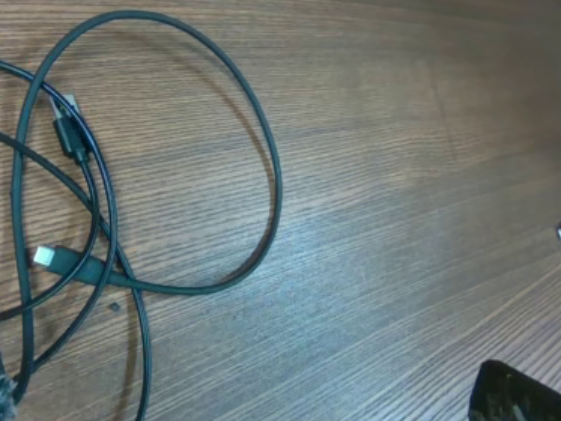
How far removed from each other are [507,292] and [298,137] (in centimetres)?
24.4

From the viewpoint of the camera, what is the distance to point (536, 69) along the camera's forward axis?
1.854 ft

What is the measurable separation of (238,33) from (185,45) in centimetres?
4.2

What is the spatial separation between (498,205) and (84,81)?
1.210 ft

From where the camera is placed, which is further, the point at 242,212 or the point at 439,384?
the point at 439,384

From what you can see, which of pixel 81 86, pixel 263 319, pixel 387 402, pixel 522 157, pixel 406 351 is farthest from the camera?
pixel 522 157

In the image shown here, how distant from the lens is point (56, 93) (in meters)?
0.219

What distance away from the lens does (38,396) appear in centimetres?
19.6

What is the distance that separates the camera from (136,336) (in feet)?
0.743

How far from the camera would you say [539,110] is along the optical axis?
0.548m

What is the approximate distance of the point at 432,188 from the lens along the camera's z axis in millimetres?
395

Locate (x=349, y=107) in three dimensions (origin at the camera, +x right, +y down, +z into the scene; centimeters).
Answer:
(4.9, -7.4, 35.5)

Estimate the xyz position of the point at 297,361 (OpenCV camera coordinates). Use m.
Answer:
(0.009, 0.086, 0.280)

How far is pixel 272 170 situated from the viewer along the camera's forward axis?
29.9 cm

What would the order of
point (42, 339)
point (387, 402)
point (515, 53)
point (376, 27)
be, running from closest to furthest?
point (42, 339) → point (387, 402) → point (376, 27) → point (515, 53)

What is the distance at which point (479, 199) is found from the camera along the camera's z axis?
43.3 cm

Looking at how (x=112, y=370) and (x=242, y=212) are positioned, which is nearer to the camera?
(x=112, y=370)

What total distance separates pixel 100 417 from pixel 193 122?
156mm

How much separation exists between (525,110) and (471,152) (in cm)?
13.4

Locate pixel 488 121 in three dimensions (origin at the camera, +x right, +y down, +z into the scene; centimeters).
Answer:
(19.5, -8.5, 47.4)

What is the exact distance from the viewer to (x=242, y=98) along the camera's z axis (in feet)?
0.973

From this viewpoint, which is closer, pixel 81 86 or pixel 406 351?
pixel 81 86

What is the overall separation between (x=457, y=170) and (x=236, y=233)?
0.769ft
